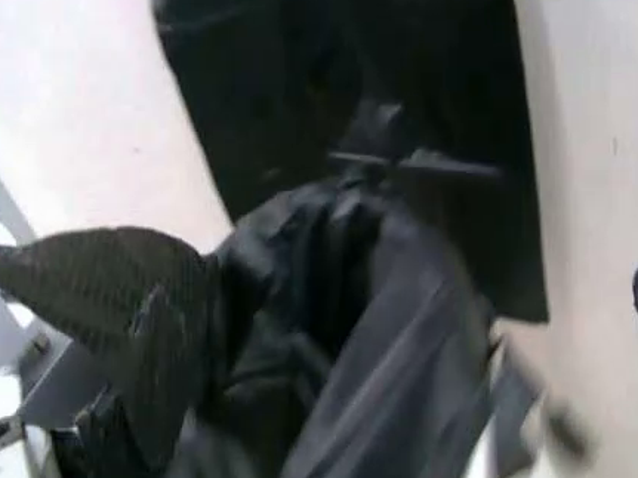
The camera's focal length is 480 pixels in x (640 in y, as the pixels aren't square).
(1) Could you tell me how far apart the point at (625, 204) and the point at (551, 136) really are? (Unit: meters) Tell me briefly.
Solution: roughly 0.076 m
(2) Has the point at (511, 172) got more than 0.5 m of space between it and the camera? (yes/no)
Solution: No
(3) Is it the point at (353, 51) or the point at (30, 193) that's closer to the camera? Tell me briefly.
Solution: That's the point at (353, 51).
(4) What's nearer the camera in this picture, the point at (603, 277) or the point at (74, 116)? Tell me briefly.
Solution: That's the point at (603, 277).
